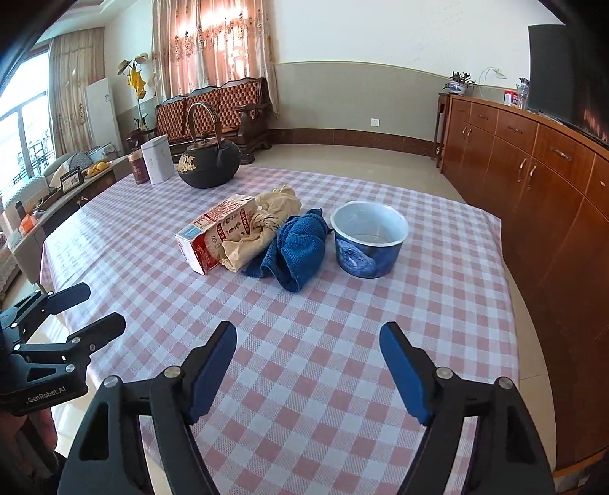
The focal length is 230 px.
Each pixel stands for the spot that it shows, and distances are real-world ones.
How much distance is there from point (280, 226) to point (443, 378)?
0.244m

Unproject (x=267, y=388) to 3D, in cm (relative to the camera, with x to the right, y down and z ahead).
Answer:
(-3.1, 9.6, 16.0)

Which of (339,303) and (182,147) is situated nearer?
(339,303)

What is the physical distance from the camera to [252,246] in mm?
253

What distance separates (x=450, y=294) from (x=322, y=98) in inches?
98.84

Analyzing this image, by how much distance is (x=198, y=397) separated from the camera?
6.3 centimetres

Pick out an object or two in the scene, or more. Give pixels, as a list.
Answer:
- sofa (220, 110)

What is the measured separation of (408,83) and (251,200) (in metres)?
2.473

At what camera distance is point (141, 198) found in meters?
0.473

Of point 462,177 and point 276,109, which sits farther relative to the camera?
point 276,109

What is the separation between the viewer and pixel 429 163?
197.7 cm

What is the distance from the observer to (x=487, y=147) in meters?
0.968

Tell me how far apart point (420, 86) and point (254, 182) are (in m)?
2.368

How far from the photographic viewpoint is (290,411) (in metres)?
0.145

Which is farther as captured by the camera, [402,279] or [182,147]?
[182,147]

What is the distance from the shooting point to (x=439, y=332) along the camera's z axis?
0.603ft

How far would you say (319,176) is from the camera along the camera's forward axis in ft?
1.536

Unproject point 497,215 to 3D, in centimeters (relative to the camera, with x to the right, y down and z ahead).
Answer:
(105.1, -26.1, 95.4)
